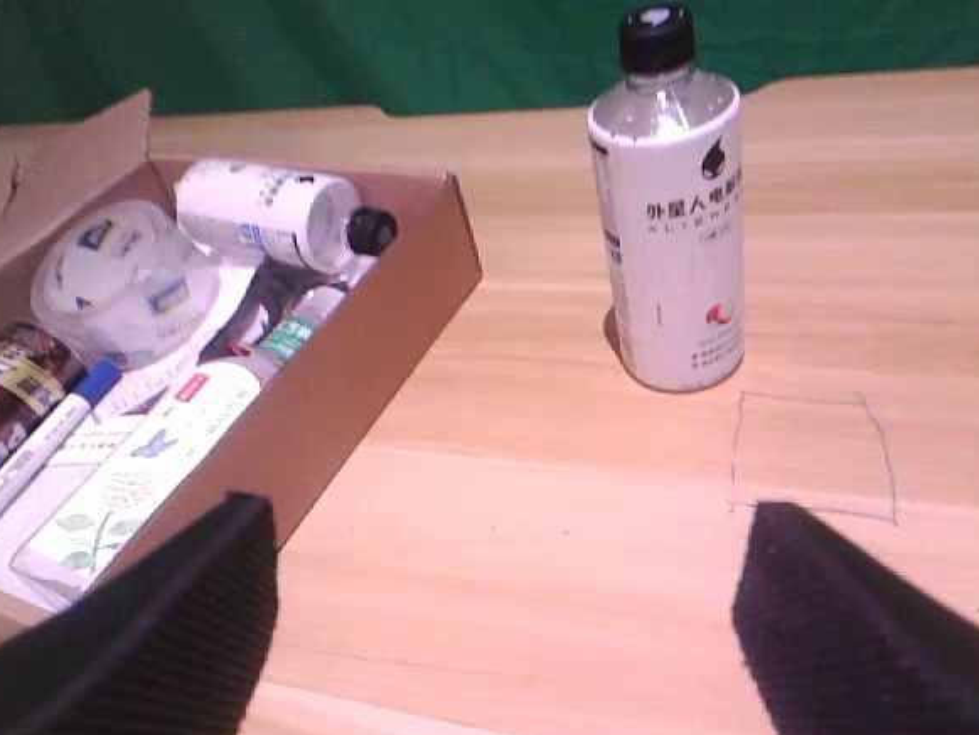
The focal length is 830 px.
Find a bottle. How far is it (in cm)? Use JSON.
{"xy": [668, 201], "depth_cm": 35.5}
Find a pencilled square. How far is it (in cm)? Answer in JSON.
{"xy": [813, 452], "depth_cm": 39.3}
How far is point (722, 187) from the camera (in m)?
0.358
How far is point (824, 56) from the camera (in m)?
0.936
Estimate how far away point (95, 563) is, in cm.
34.3
